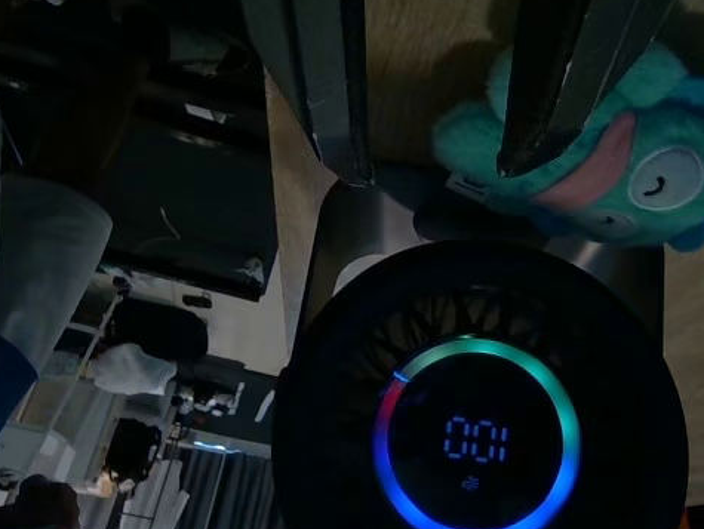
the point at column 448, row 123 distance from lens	20.4 cm
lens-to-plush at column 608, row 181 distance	19.0 cm
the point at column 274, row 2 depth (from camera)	6.7 cm
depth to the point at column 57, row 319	80.6 cm
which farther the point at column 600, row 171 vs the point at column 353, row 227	the point at column 353, row 227
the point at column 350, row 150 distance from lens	8.9 cm
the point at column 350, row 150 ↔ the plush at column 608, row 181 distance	13.2 cm
